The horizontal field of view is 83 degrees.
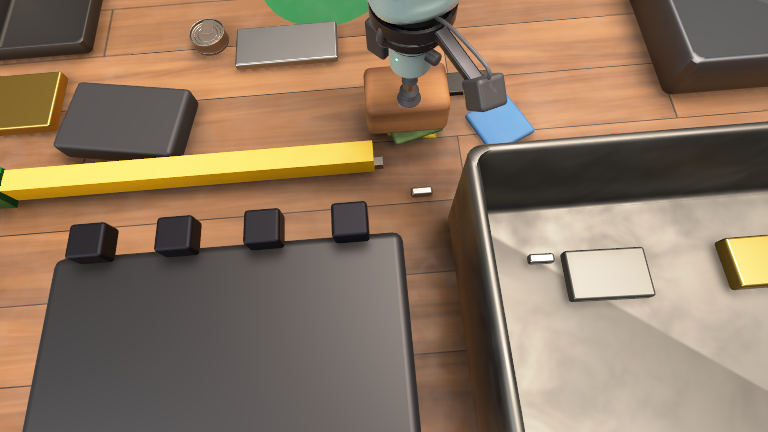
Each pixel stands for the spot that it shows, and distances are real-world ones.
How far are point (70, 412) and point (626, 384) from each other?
0.455 m

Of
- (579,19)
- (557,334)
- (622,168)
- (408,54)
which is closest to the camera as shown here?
(408,54)

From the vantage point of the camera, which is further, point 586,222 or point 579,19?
point 579,19

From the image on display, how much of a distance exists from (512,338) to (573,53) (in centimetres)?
36.6

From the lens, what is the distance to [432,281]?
0.452 metres

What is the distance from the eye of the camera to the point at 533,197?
441mm

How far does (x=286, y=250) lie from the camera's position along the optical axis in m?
0.343

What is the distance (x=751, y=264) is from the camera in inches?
16.54

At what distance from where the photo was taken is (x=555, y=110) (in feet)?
1.705

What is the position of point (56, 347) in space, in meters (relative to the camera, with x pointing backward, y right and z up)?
(-0.321, -0.242, -0.097)

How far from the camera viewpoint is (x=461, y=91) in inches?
20.63

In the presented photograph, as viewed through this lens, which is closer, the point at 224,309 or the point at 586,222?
the point at 224,309

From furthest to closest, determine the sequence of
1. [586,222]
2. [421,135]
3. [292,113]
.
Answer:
[292,113], [421,135], [586,222]

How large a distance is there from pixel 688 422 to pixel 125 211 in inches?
23.72

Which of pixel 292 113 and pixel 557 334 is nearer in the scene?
pixel 557 334

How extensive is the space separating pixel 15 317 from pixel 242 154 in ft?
0.939

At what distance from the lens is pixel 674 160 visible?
384 mm

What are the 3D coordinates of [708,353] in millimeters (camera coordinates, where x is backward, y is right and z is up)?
(-410, 305, -129)

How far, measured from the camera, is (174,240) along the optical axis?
1.072 feet

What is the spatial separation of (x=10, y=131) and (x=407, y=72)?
0.487 m

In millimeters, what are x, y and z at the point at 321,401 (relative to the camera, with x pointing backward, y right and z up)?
(-303, -43, -129)

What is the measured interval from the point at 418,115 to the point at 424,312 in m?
0.205

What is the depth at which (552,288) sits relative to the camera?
0.436 m
